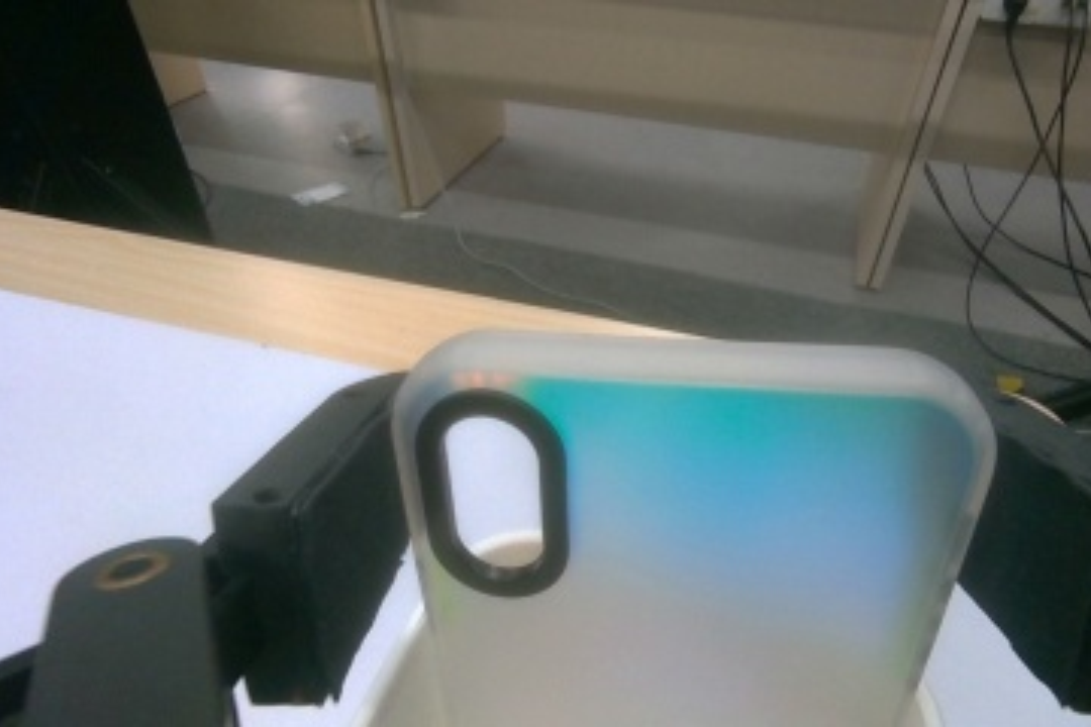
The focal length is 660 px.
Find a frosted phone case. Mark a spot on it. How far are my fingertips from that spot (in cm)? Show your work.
Where the fingertips would meet: at (658, 402), depth ~ 11.2 cm
Frosted phone case: at (765, 471), depth ~ 6.9 cm
Forward = object depth - fingertip depth = 6.9 - 11.2 = -4.3 cm
Right of the fingertips ~ 0.8 cm
Down from the fingertips ~ 0.5 cm
Total distance = sqrt(forward**2 + right**2 + down**2) = sqrt((-4.3)**2 + 0.8**2 + 0.5**2) = 4.4 cm
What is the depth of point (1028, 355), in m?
1.425
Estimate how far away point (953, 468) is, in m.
0.068
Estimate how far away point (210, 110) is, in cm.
224.3
